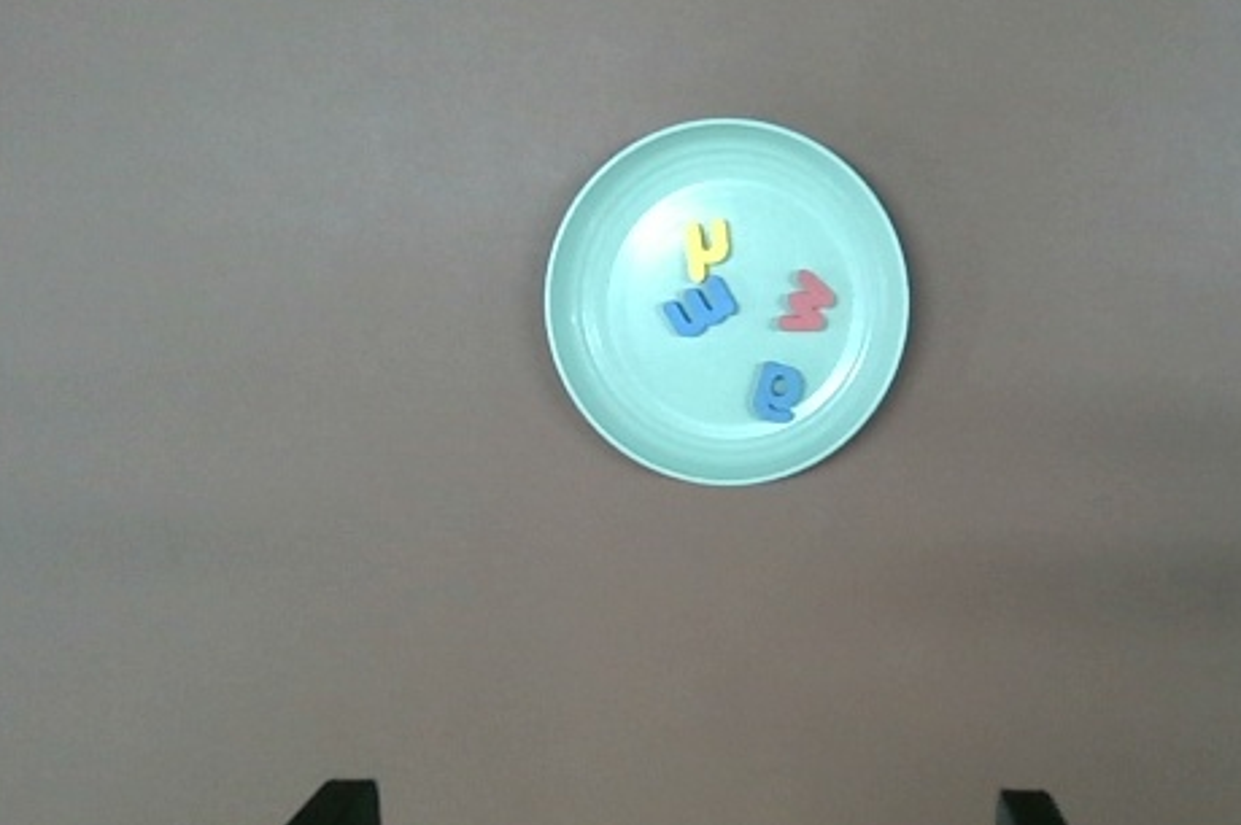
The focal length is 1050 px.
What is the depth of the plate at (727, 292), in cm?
57.7
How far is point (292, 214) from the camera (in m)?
0.601
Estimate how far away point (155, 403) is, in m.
0.625
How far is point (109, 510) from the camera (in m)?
0.638
